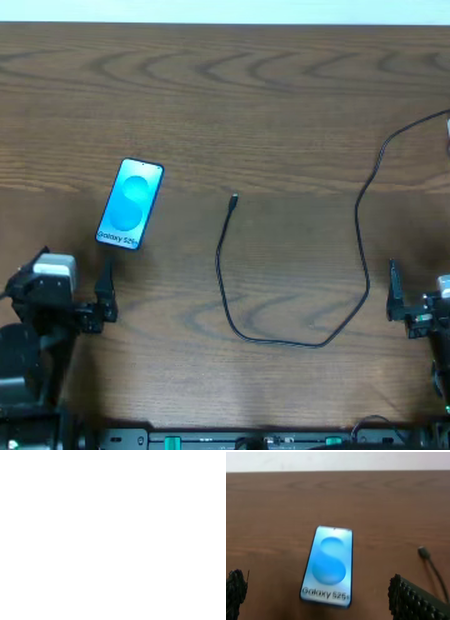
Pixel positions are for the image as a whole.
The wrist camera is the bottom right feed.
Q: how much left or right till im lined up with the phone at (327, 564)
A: Right 1.8 centimetres
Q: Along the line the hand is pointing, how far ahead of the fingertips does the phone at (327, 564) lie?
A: Approximately 15.6 centimetres
